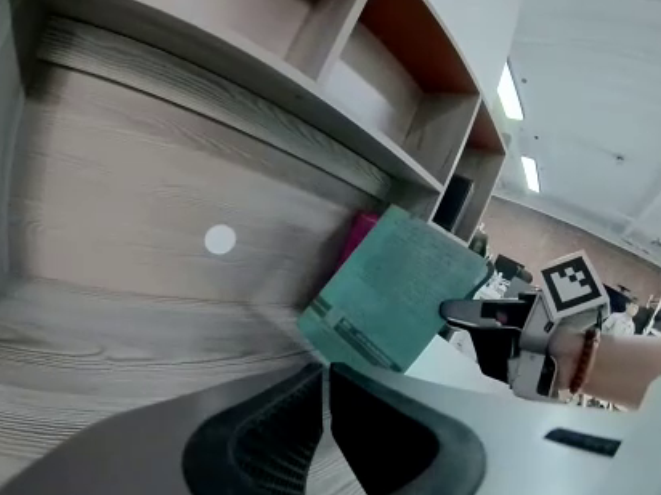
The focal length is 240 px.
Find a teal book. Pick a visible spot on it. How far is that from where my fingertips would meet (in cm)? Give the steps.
Where the fingertips would meet: at (338, 359), depth ≈ 11.0 cm
Teal book: at (377, 311), depth ≈ 33.5 cm
Forward = object depth − fingertip depth = 33.5 − 11.0 = 22.5 cm
Right of the fingertips ≈ 7.2 cm
Down from the fingertips ≈ 3.7 cm
Distance = √(forward² + right² + down²) = √(22.5² + 7.2² + 3.7²) = 23.9 cm
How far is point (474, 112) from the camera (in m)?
0.376
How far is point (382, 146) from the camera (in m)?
0.305
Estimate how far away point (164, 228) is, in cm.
30.7
